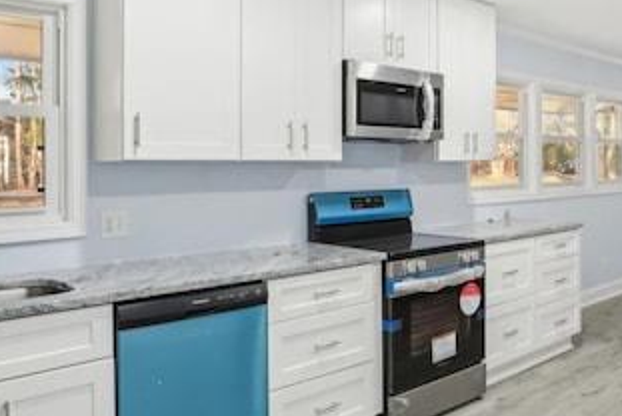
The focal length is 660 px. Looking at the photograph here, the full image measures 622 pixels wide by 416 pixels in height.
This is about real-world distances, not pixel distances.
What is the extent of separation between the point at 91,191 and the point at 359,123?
1327 mm

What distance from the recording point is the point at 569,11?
14.3 ft

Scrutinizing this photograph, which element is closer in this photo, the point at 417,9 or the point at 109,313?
the point at 109,313

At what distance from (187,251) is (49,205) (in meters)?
0.63

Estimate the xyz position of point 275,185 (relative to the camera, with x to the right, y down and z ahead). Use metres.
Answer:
(-0.18, -0.13, 3.53)

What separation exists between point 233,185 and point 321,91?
65cm

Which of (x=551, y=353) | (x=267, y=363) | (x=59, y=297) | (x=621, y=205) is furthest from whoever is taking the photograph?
(x=621, y=205)

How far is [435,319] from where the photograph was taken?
3364 millimetres

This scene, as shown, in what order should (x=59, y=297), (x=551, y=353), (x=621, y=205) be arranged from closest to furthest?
(x=59, y=297) → (x=551, y=353) → (x=621, y=205)

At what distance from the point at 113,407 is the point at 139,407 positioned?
89mm

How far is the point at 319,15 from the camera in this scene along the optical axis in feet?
10.9

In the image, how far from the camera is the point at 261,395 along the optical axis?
2.77m

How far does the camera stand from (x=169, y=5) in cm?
283

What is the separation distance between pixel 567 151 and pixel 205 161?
13.0ft

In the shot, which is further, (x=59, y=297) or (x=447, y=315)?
(x=447, y=315)

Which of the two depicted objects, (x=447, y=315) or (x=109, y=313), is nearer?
(x=109, y=313)

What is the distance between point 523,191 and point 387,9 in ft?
7.52

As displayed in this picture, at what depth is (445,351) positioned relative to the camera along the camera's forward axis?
134 inches

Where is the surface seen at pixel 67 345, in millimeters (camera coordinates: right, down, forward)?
(-790, 447, 2341)

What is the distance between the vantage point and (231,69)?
3022 mm

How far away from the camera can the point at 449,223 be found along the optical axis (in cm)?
448

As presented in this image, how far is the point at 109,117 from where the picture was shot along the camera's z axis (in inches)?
112

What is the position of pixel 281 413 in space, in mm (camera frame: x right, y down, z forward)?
(-111, 856, 2857)
